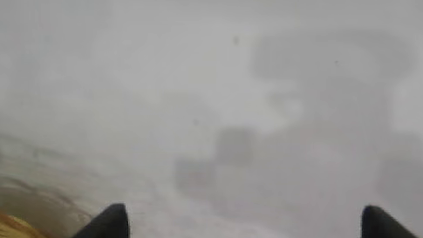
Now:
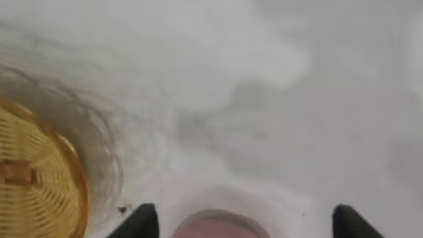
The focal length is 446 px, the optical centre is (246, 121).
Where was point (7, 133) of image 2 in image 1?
out of view
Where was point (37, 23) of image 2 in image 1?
[38, 135]
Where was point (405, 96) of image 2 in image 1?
[381, 192]
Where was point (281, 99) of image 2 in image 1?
[265, 198]
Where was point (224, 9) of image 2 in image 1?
[209, 117]
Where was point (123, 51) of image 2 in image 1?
[116, 158]
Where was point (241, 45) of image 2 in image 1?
[225, 149]
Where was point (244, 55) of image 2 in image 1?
[229, 158]
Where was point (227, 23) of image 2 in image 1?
[212, 129]
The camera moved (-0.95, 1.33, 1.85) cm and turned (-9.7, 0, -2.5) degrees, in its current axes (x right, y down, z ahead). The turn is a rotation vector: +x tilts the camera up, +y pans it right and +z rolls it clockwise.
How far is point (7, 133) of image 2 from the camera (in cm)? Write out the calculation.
Same point in image 1: out of view, so can't triangulate
Depth ≈ 27.2 cm
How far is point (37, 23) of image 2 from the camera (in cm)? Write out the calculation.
Same point in image 1: (38, 135)
Lens distortion: small
Corrected for the turn = (38, 135) rotated by (9.7, 0, 2.5) degrees = (37, 50)
Disparity in y = 50 - 23 = 27 px
Pixels from centre = 50 - 121 = -71 px
Depth = (focal length · move down - pixels from centre · move ahead) / disparity = (446 · 1.33 - (-71) · 1.85) / 27 = (593.18 - (-131.35)) / 27 = 724.53 / 27 = 26.8 cm
